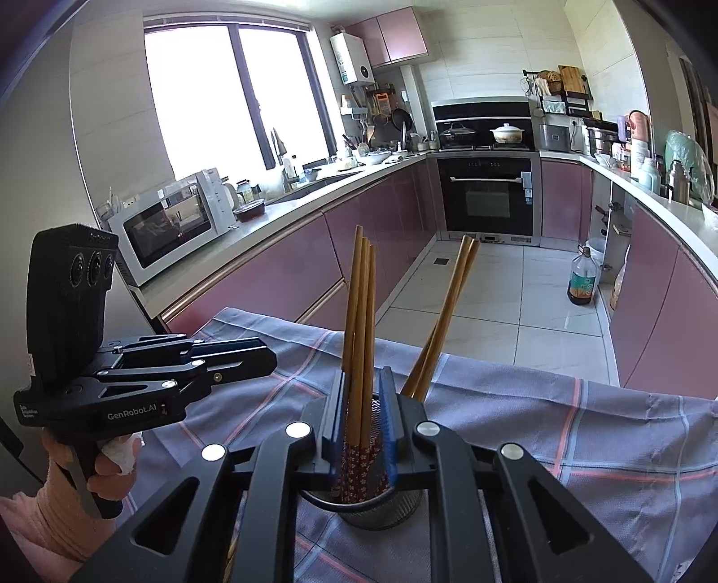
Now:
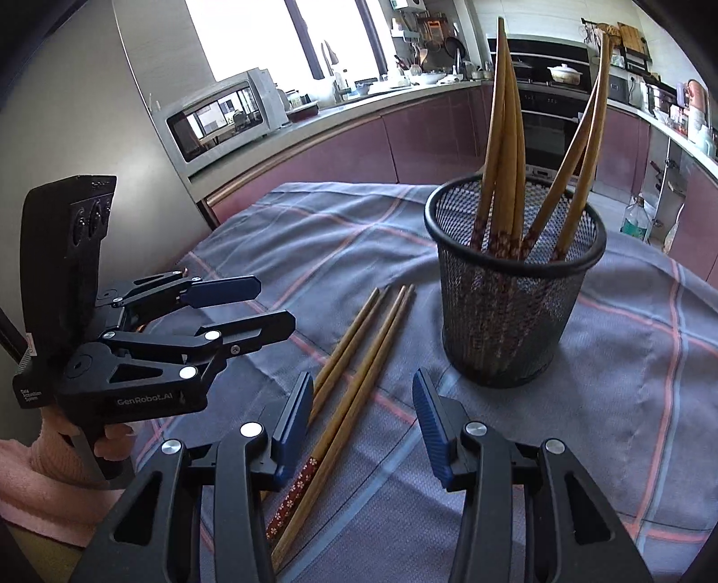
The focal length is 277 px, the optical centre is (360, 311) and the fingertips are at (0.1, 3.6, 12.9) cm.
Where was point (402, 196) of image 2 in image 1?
[316, 346]
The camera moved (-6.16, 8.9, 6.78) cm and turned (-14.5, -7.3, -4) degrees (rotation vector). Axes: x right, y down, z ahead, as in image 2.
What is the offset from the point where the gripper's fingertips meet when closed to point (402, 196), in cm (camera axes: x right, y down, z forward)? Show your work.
Same point in image 1: (316, 346)
Lens distortion: too large to triangulate
Depth by eye ≈ 31.6 cm
Right of the camera ≈ 5.1 cm
Down from the camera ≈ -14.1 cm
From the fingertips = (right, down, depth) − fingertips = (5.1, -14.1, 31.6) − (0.1, 3.6, 12.9) = (5.0, -17.7, 18.7) cm
Between the fingers? no
